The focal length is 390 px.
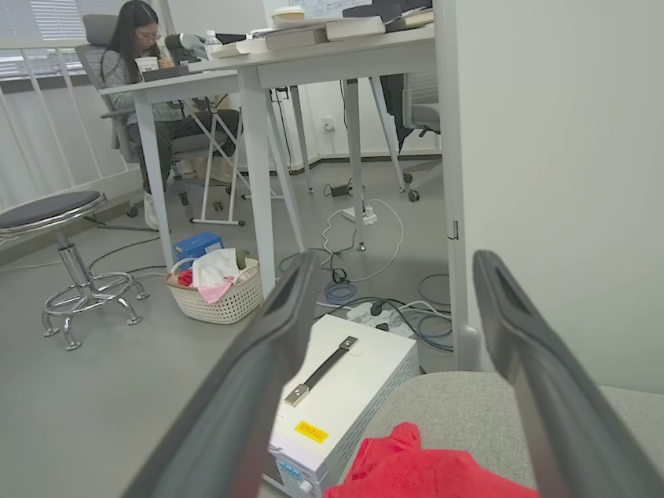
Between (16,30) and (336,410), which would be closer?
(336,410)

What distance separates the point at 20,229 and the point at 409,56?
1220 millimetres

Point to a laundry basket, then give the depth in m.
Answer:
(215,296), 1.267 m

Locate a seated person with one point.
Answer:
(129,54)

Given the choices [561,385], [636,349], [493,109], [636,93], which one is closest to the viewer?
[561,385]

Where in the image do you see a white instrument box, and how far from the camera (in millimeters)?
(343, 391), 736 millimeters

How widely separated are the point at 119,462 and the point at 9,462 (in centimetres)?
30.2

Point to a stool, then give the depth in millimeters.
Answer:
(48, 210), 1281 millimeters

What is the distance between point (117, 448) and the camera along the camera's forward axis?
971 millimetres

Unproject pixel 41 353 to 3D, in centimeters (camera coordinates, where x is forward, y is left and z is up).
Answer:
(143.2, 100.3, -36.3)

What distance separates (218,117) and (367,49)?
1875 mm

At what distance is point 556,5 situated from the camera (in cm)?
41.9

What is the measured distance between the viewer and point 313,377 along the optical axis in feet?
2.55

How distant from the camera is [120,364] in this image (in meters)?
1.29

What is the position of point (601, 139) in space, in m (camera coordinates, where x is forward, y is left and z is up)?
(0.459, -0.354, 0.145)

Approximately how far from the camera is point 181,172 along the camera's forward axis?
2700mm

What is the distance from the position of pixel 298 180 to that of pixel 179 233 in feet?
3.41

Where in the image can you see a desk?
(319, 54)

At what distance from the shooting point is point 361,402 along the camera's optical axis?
2.309ft

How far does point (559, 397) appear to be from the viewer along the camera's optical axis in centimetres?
6.2

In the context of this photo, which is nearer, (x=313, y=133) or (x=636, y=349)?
(x=636, y=349)

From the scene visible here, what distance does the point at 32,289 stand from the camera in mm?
1986
